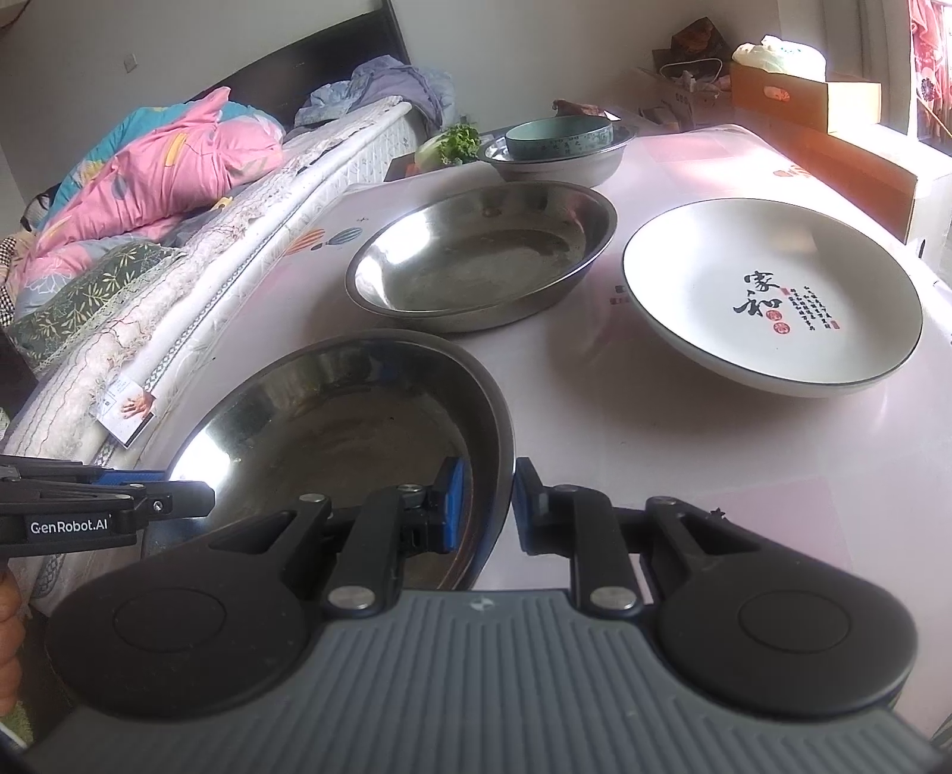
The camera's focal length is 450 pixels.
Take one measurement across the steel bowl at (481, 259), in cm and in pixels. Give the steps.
Physical span ≈ 18.3 cm
Opposite edges: (348, 292), (616, 225)
Apparent span = √((616 − 348)² + (292 − 225)²) = 276 px
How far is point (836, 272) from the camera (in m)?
0.216
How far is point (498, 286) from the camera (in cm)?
30.5
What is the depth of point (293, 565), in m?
0.064
